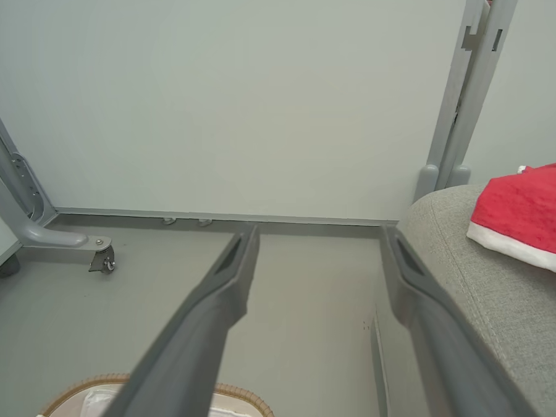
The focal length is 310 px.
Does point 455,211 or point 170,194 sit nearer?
point 455,211

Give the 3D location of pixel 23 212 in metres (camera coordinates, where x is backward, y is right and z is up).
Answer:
(-0.724, -0.577, -0.008)

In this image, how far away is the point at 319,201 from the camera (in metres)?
0.730

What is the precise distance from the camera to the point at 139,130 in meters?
0.682

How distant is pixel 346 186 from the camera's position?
2.279ft

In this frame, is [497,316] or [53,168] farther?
[53,168]

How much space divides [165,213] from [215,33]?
0.457m

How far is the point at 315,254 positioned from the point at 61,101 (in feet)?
2.148

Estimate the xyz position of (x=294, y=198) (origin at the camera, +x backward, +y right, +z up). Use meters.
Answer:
(-0.733, 0.041, 0.024)

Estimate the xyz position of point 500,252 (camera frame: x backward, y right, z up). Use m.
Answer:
(-0.256, 0.203, -0.040)

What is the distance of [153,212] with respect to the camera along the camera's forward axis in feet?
2.686

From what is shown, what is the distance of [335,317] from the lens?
0.608m

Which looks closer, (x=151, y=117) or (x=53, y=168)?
(x=151, y=117)

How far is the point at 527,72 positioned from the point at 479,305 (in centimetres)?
51.0

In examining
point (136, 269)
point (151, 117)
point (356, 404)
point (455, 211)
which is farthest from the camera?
point (136, 269)

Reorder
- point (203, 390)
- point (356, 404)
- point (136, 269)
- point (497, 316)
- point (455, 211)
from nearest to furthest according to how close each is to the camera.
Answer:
point (203, 390) → point (497, 316) → point (455, 211) → point (356, 404) → point (136, 269)

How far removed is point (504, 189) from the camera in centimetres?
27.6

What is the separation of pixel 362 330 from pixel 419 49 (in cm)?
53.7

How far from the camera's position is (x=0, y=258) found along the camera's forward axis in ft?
2.288

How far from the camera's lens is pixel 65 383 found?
55.2cm

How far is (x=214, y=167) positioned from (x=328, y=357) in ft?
1.533

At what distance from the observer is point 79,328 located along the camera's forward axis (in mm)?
642

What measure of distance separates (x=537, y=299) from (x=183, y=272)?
26.75 inches
